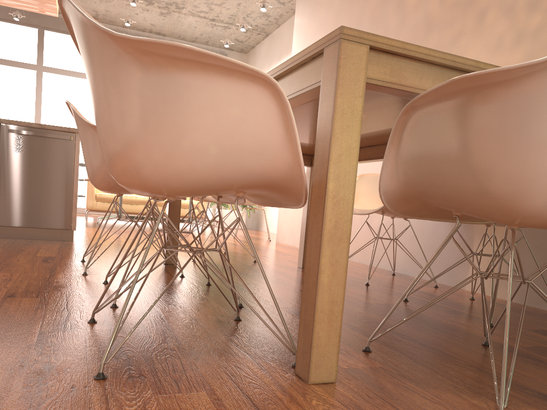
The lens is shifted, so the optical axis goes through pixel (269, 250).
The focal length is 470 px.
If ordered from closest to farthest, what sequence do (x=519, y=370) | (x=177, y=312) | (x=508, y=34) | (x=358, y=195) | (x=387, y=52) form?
(x=387, y=52)
(x=519, y=370)
(x=177, y=312)
(x=508, y=34)
(x=358, y=195)

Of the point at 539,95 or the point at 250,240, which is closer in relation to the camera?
the point at 539,95

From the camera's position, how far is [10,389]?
94cm

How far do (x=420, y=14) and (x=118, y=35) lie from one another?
312 centimetres

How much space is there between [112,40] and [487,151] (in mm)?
849

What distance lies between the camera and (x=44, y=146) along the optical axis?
3641 millimetres

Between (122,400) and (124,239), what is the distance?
3.63 metres

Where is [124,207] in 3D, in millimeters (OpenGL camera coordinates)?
(-2170, 648, -7040)

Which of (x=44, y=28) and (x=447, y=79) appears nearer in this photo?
(x=447, y=79)

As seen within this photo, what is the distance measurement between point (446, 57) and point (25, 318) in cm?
140

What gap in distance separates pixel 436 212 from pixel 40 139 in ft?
10.7

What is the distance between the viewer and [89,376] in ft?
3.41

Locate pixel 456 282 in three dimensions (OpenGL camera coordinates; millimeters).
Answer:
(1183, -203, -2993)

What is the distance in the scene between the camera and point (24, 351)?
1.16m

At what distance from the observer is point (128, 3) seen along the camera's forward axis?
7381 millimetres

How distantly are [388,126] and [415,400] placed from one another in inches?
50.3

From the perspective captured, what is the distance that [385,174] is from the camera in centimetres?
129

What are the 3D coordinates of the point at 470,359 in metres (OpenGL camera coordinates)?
(0.60, -0.33, -1.42)

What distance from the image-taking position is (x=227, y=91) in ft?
3.41

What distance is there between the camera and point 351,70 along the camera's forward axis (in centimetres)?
105

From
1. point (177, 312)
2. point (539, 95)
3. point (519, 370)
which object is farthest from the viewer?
point (177, 312)

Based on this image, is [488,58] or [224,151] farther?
[488,58]

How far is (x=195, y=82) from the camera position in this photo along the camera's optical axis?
102 centimetres
